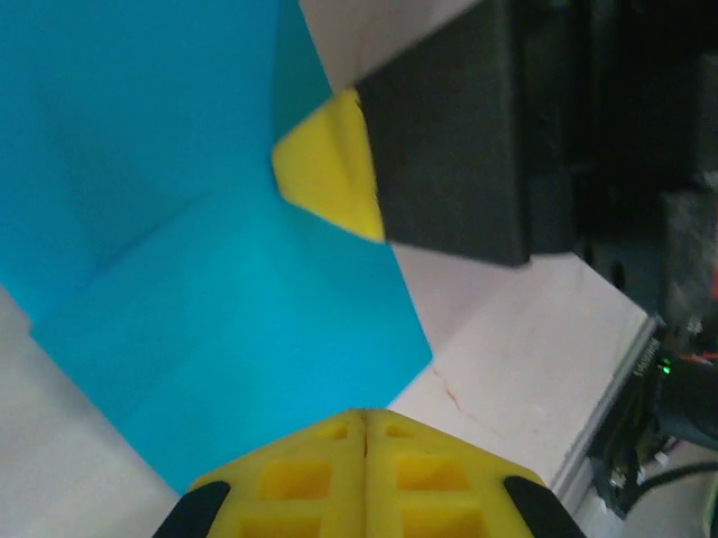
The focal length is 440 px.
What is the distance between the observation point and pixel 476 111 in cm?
8.8

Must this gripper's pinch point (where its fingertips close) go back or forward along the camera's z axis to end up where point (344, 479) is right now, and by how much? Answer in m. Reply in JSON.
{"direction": "back", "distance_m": 0.029}

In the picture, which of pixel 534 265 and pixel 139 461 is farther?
pixel 534 265

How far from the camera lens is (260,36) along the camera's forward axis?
0.396 feet

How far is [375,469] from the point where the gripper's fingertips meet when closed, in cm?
2.7

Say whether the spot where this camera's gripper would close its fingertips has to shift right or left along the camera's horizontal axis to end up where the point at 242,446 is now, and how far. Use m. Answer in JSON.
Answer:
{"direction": "left", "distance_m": 0.036}

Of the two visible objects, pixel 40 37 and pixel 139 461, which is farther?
pixel 139 461

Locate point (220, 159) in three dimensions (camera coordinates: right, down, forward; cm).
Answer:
(-3.7, -2.9, 11.7)

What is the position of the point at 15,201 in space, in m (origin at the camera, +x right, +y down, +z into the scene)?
(-0.071, -0.014, 0.090)

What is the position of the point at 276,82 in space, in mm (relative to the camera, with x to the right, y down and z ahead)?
(-24, -53, 125)

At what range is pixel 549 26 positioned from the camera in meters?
0.087

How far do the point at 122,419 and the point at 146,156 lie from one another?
0.065 metres

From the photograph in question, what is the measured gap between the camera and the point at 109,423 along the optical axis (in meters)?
0.106

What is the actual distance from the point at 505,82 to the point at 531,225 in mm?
32

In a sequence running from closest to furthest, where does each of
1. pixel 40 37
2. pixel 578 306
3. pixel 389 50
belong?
pixel 40 37, pixel 389 50, pixel 578 306

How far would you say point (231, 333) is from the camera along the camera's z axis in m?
0.124

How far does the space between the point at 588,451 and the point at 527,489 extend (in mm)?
293

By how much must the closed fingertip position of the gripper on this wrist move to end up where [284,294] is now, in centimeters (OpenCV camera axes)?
(-2.4, -2.7, 4.1)

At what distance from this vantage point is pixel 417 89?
0.297 feet

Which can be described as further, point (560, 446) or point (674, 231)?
point (560, 446)

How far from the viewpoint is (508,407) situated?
227 mm

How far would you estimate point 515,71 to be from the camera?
0.086 metres

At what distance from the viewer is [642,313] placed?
0.347m

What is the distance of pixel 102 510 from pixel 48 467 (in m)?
0.018

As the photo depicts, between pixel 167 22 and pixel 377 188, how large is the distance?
65mm

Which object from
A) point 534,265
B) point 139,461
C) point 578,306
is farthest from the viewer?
point 578,306
